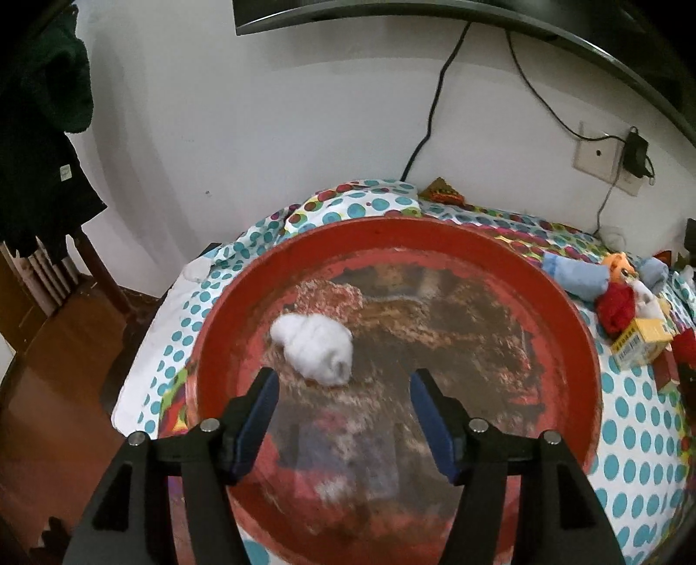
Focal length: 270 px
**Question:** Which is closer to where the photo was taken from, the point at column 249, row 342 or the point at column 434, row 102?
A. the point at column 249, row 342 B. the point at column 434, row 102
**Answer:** A.

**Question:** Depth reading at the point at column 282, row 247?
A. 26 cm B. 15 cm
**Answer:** A.

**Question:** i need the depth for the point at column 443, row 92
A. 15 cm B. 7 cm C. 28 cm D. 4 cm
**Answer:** C.

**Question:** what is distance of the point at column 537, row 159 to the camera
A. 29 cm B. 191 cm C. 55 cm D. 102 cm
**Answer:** A.

